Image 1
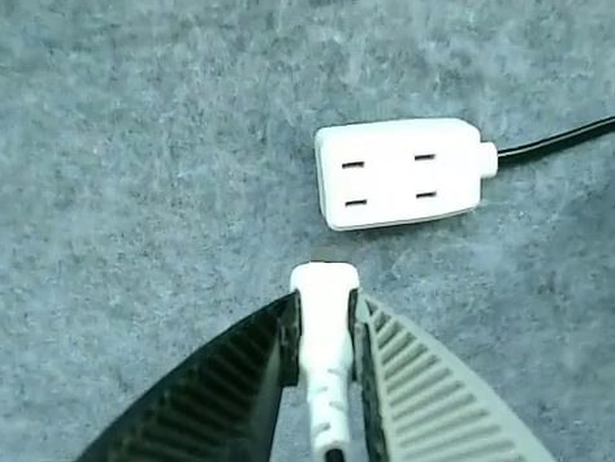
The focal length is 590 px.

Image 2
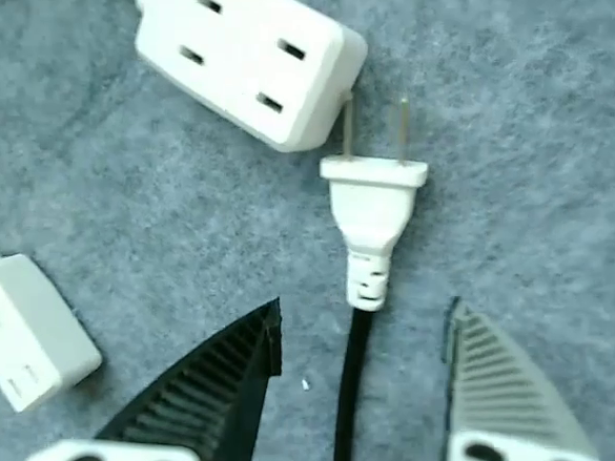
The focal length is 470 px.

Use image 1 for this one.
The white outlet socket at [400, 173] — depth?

0.180 m.

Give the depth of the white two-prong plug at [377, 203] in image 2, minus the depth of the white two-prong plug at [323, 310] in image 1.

-0.021 m.

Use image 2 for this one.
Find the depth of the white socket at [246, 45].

0.103 m.

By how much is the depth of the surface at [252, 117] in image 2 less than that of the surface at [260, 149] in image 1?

0.091 m.

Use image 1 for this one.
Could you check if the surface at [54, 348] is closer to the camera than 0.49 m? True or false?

True.

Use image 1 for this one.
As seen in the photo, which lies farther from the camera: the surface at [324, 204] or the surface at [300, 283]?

The surface at [324, 204].

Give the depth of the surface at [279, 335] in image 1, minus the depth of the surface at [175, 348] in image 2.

-0.042 m.

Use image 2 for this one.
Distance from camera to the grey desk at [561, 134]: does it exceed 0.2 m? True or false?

False.

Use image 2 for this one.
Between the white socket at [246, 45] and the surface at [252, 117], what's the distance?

0.015 m.

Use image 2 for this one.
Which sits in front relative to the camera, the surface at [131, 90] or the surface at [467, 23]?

The surface at [467, 23].

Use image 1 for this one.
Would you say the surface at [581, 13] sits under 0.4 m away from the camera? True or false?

True.

